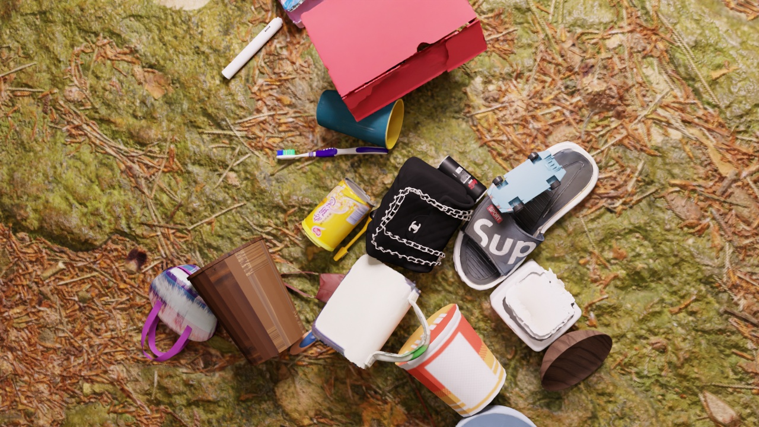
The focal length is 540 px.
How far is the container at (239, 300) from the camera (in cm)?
85.8
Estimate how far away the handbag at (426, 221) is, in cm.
79.1
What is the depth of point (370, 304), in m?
0.759
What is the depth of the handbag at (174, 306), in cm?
91.9
